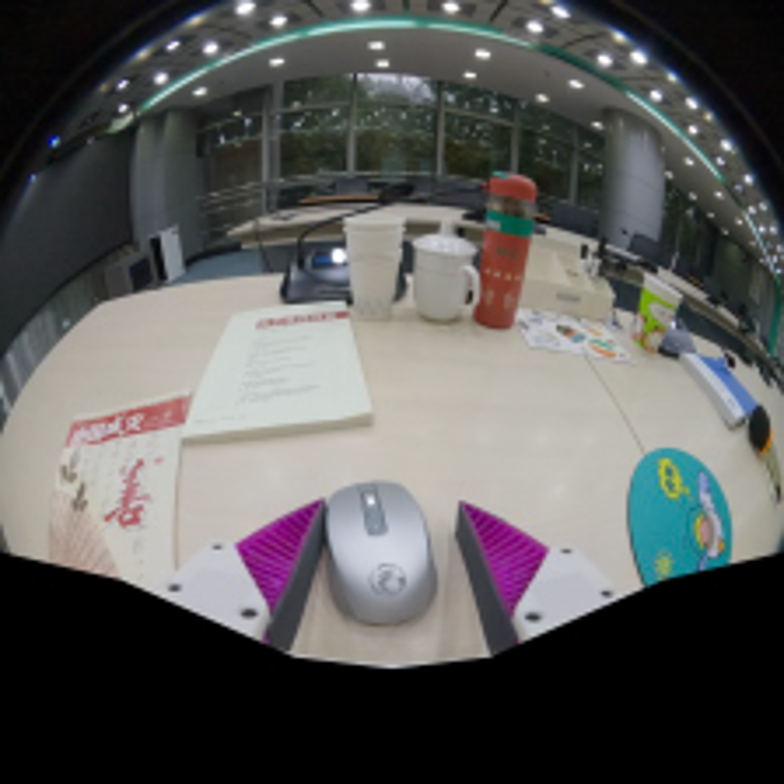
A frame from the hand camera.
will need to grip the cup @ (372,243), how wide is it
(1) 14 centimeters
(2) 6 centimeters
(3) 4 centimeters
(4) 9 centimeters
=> (2) 6 centimeters
